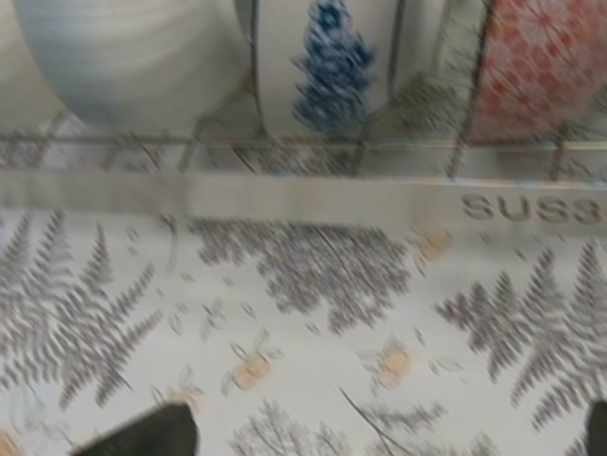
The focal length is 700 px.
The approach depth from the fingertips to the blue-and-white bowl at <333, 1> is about 13.4 cm.
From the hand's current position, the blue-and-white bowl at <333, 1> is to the left.
